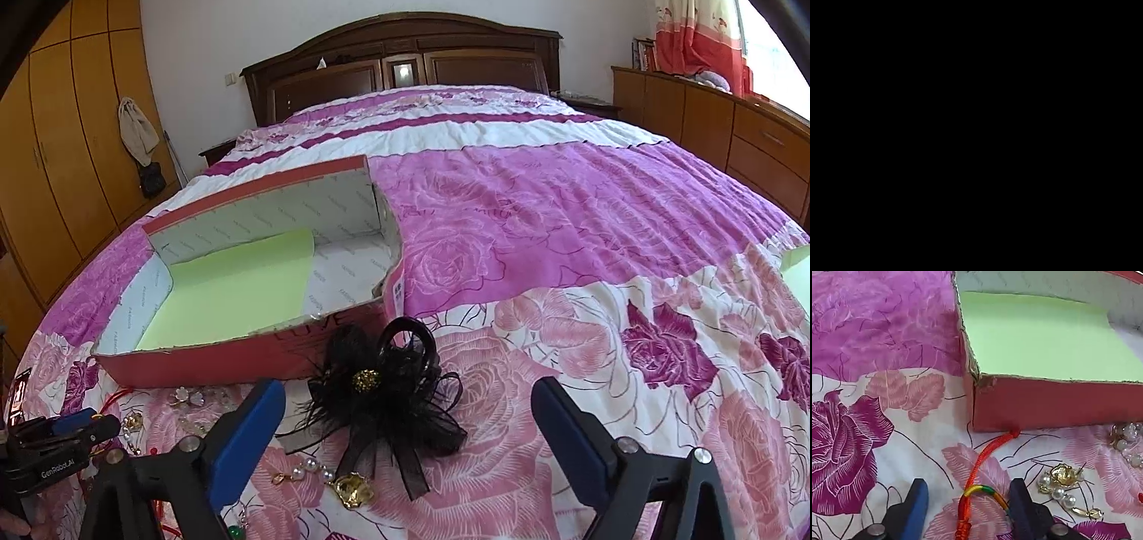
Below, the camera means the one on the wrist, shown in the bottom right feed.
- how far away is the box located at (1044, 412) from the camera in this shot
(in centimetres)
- 13 cm
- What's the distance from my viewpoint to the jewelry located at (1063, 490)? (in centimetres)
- 12 cm
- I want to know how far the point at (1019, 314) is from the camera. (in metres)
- 0.24 m
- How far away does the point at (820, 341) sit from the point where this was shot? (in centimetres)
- 20 cm
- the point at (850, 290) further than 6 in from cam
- Yep
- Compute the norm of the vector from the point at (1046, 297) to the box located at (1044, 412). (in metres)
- 0.18 m
